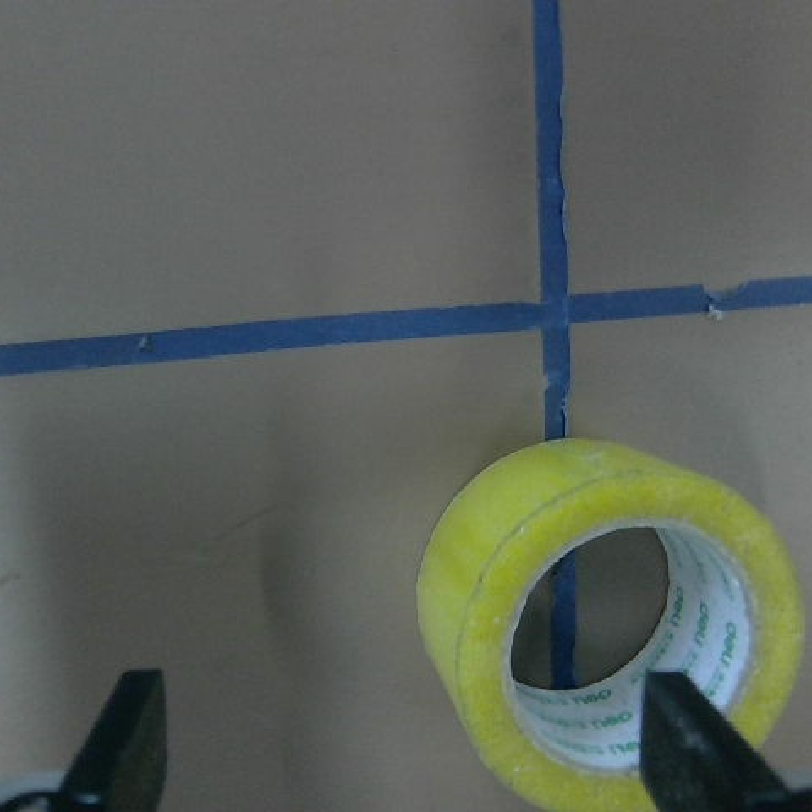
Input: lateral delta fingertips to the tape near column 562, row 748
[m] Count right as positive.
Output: 0.058
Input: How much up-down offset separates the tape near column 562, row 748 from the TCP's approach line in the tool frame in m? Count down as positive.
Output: 0.059
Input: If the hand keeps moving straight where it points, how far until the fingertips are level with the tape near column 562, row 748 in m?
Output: 0.081
